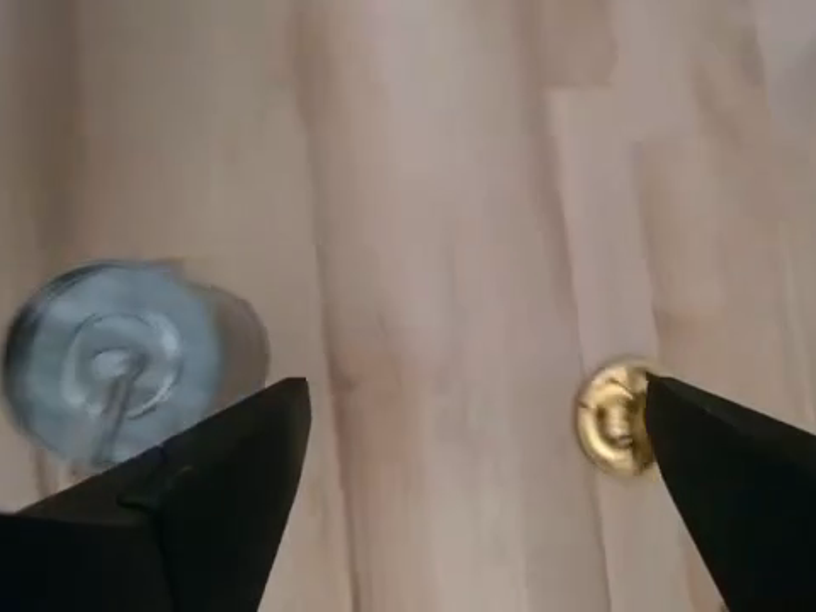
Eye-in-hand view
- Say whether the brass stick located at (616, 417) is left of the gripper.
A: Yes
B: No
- B
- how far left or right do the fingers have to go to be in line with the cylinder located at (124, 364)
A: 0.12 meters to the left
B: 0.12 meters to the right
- A
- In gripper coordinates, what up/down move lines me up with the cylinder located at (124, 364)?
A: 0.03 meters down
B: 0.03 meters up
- A
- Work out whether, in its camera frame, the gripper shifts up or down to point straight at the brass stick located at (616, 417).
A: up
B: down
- B
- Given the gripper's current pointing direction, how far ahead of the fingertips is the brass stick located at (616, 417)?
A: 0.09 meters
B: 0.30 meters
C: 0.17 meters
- C
